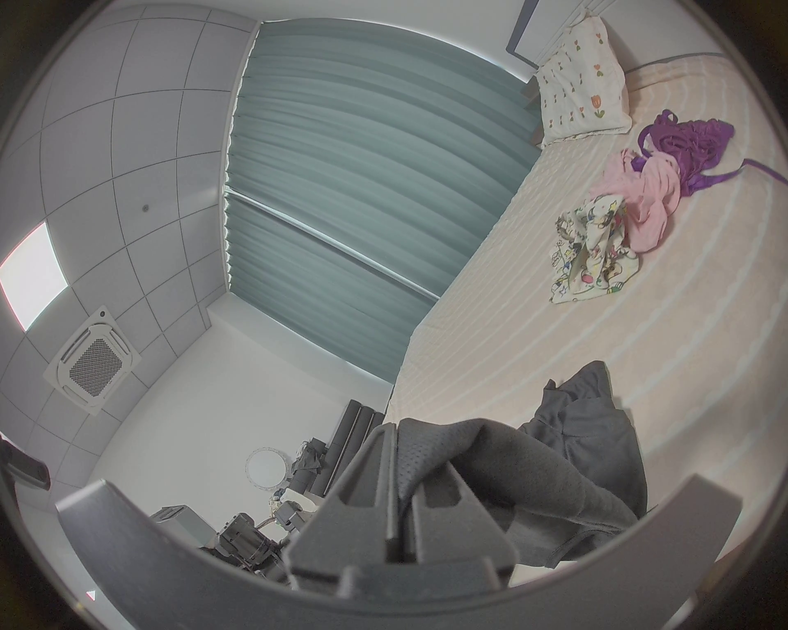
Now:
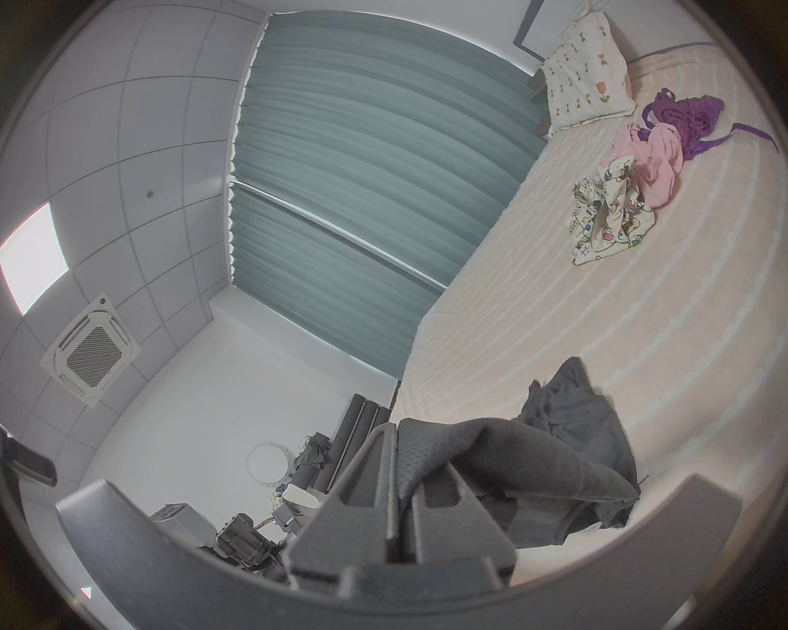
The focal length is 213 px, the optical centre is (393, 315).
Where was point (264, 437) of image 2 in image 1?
[262, 442]
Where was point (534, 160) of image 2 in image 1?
[526, 171]
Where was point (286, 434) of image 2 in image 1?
[283, 440]
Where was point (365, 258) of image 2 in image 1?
[359, 269]
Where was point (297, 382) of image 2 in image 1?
[294, 388]
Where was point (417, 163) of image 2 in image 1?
[409, 175]
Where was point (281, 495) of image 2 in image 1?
[279, 499]
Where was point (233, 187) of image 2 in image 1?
[228, 197]
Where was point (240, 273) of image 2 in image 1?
[237, 281]
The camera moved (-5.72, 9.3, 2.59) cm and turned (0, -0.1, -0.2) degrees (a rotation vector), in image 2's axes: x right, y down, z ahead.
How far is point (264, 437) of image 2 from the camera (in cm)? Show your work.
Match in image 1: (262, 442)
Lens distortion: too large to triangulate
Estimated depth ≈ 203.6 cm
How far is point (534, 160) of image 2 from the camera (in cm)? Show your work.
Match in image 1: (526, 171)
Lens distortion: too large to triangulate
Estimated depth ≈ 110.6 cm
